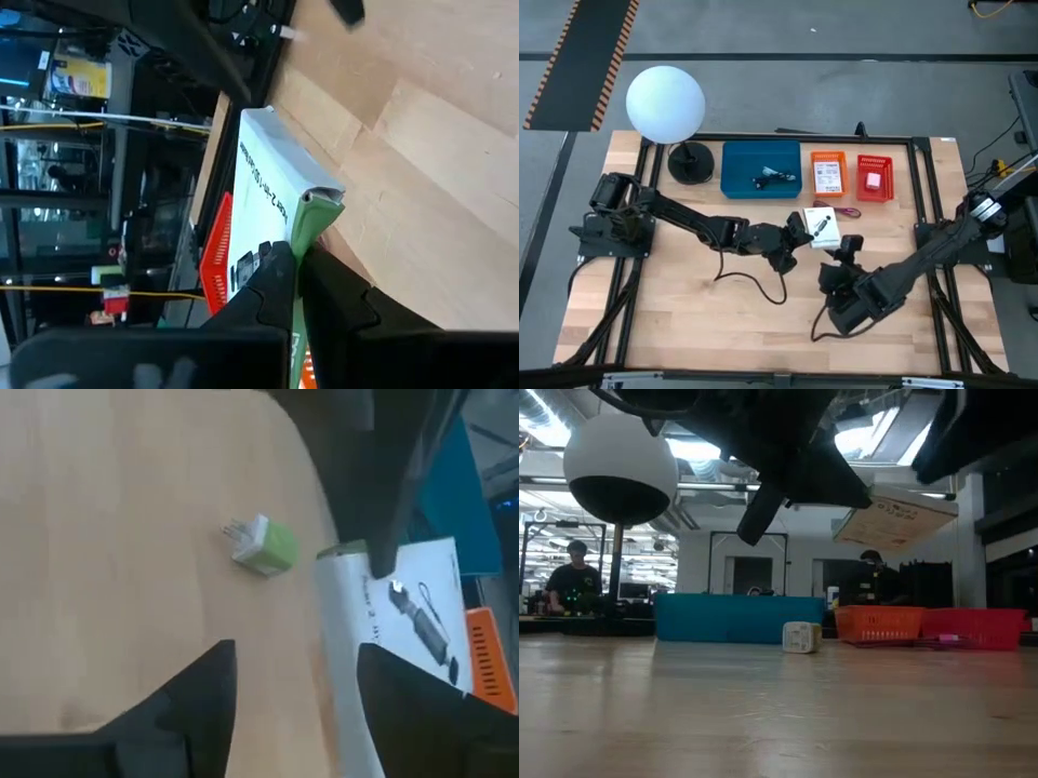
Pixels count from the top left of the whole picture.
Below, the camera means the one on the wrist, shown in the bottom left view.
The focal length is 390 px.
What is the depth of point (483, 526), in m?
0.445
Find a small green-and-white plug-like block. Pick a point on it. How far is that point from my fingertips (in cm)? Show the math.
Where the fingertips would meet: pixel (297, 667), depth: about 10.9 cm
Small green-and-white plug-like block: pixel (266, 545), depth: about 27.9 cm
Forward = object depth - fingertip depth = 27.9 - 10.9 = 17.0 cm
Right of the fingertips: about -0.6 cm
Down from the fingertips: about -5.8 cm
Straight-line distance = sqrt(forward^2 + right^2 + down^2) = sqrt(17.0^2 + (-0.6)^2 + (-5.8)^2) = 18.0 cm
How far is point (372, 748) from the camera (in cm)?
12.5
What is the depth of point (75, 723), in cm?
21.1
